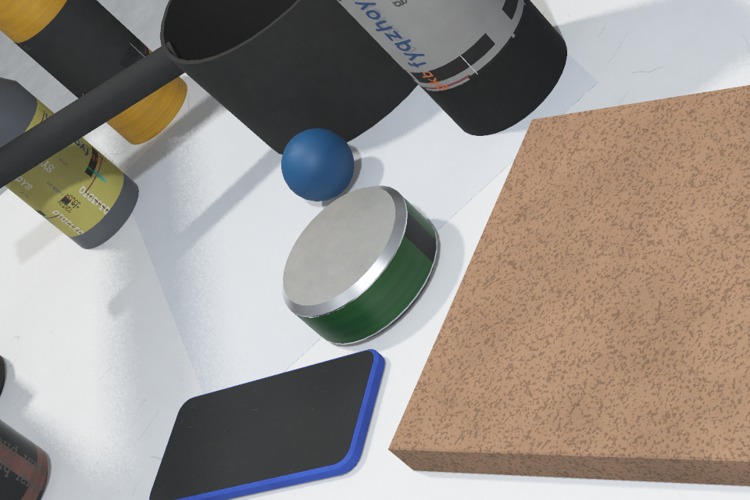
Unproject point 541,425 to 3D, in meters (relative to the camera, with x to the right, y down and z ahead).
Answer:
(0.072, 0.076, 0.725)

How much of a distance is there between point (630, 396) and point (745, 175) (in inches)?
4.54

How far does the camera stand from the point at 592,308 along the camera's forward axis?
0.749 m

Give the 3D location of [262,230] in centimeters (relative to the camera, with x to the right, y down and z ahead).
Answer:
(-6.9, -1.2, 102.0)

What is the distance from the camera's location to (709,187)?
74.7cm

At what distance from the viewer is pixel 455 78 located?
89.3 cm

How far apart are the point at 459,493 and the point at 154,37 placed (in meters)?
2.676

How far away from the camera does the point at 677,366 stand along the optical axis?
27.28 inches

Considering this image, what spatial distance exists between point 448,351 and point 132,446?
254 mm

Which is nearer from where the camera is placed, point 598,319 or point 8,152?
point 598,319

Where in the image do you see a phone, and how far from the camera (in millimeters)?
(271, 431), 874 millimeters

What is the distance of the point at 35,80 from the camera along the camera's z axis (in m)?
3.623

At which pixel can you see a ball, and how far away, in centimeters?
(317, 165), 95.9 centimeters

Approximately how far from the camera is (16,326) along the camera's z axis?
3.802ft

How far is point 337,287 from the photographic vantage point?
0.865 metres

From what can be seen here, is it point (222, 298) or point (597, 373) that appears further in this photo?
point (222, 298)

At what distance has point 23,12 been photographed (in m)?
1.125

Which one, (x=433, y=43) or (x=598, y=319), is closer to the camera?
(x=598, y=319)

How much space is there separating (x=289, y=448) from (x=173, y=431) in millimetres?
105
